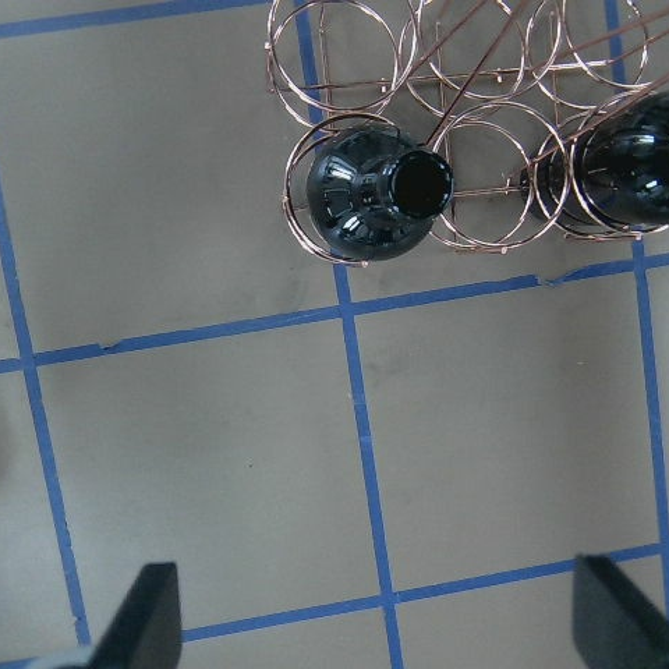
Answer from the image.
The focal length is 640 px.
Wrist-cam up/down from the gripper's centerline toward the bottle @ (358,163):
Up
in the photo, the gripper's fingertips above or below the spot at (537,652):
Above
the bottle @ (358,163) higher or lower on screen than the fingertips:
Higher
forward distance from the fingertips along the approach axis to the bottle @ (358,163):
17 cm
